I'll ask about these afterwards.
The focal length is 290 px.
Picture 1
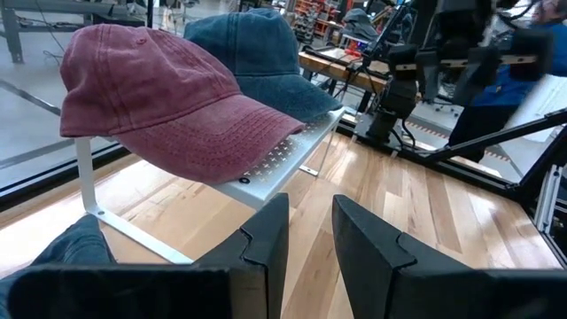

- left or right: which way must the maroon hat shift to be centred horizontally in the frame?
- right
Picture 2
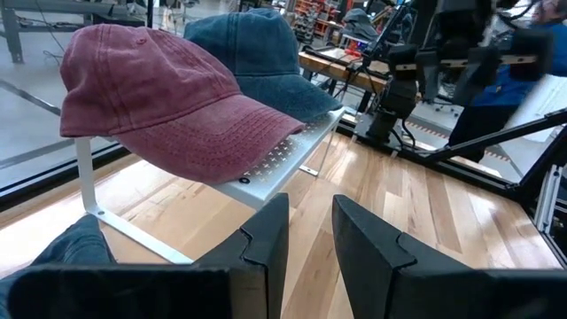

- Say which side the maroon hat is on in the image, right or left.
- left
